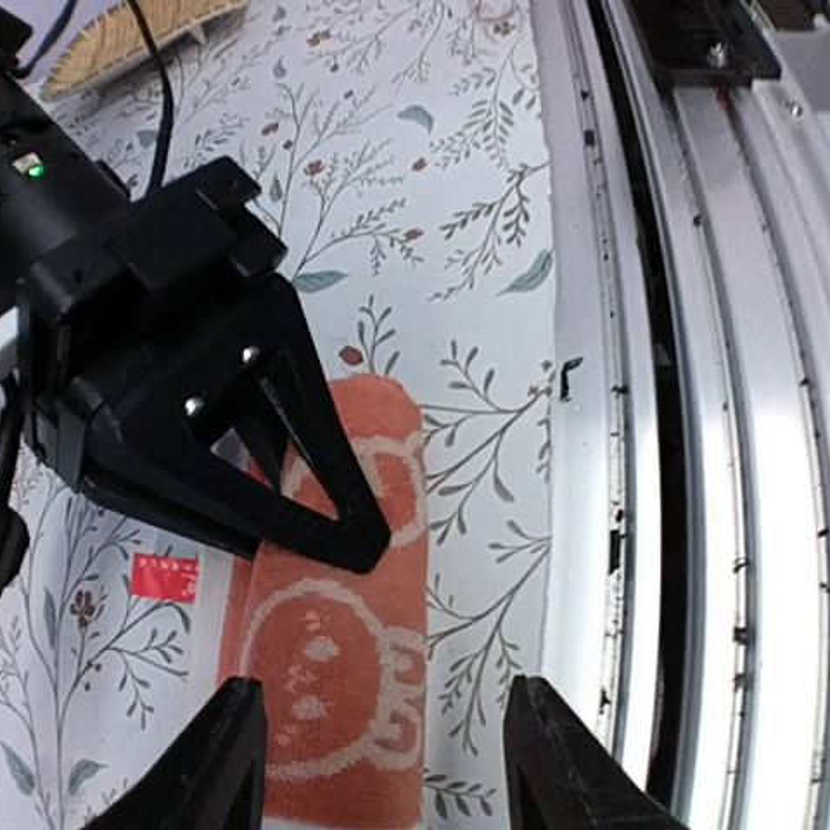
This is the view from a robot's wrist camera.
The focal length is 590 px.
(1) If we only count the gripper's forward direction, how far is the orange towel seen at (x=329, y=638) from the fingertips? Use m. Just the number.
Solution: 0.035
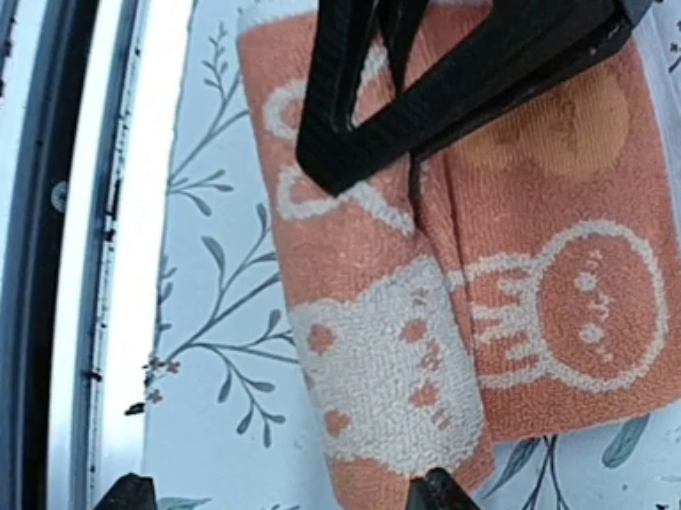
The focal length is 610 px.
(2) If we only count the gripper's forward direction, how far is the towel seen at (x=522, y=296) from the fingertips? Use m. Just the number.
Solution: 0.065
